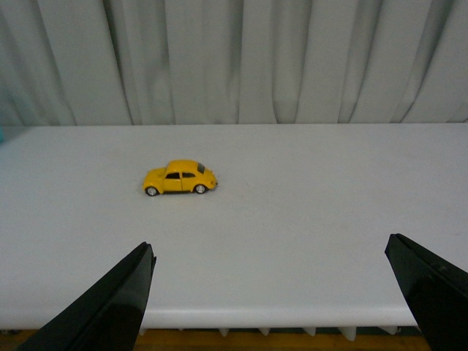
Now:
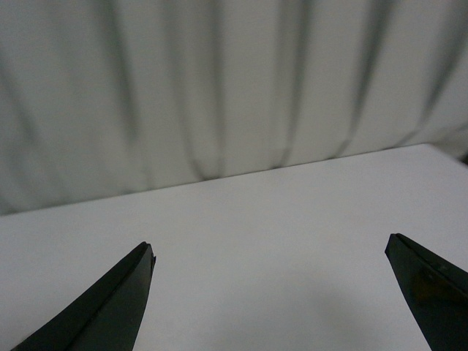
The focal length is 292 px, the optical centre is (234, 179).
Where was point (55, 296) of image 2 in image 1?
hidden
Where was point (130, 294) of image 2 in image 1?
on the gripper
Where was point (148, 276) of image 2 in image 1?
on the gripper
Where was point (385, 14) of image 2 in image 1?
out of view
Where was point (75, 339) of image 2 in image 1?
on the gripper
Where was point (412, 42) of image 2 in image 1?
out of view
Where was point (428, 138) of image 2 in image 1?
out of view
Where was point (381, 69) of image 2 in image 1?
out of view
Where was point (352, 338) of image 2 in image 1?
out of view
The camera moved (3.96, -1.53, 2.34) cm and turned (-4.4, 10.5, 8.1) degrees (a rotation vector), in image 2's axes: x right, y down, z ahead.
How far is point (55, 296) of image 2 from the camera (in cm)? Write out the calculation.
In image 1: hidden, so can't triangulate
Estimated depth ≈ 37.3 cm
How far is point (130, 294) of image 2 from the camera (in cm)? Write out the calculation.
In image 1: it moves with the camera, so can't triangulate
Estimated depth ≈ 8.2 cm
